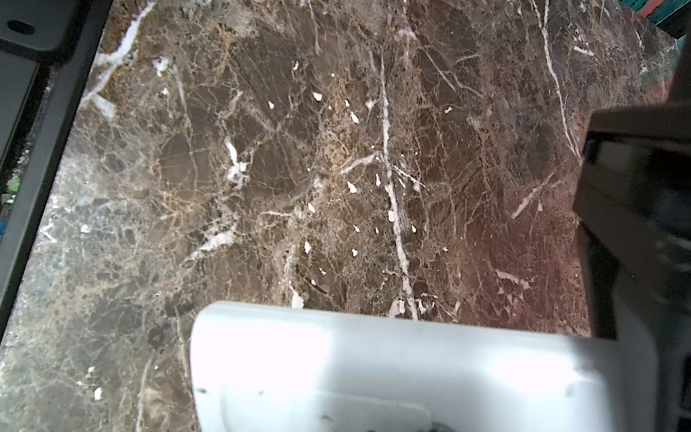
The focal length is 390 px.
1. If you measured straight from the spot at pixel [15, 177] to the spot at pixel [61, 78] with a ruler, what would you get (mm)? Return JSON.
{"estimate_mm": 57}
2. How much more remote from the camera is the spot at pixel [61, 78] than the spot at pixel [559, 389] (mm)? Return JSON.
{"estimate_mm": 163}
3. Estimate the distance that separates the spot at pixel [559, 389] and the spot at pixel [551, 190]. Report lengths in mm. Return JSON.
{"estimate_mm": 337}
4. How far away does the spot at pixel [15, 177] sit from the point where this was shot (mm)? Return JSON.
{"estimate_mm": 224}
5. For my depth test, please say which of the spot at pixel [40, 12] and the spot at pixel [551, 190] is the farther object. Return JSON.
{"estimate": "spot at pixel [551, 190]"}
